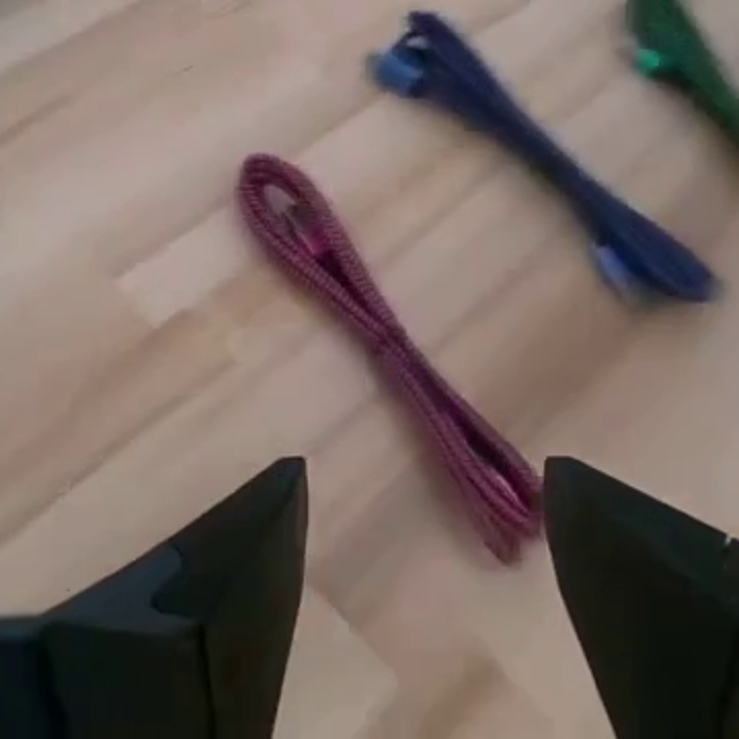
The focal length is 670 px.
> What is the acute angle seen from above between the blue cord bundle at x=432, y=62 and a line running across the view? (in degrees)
40
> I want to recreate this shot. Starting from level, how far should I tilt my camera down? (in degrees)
68
